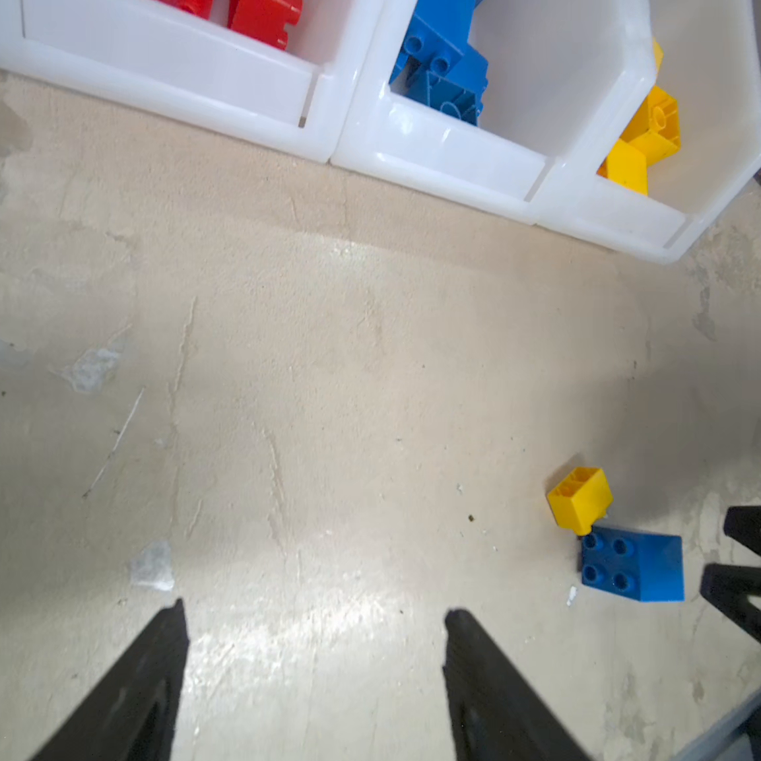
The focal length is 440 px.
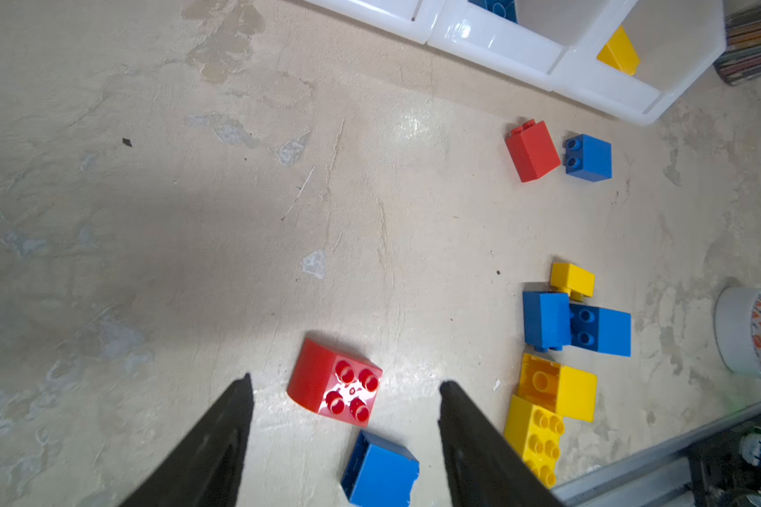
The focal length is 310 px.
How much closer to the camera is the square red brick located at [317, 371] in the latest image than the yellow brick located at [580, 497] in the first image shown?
0.062 m
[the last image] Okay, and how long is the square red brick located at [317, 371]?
roughly 0.051 m
